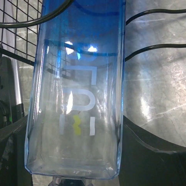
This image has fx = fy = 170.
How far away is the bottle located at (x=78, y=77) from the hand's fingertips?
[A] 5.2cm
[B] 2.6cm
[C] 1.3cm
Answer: [A] 5.2cm
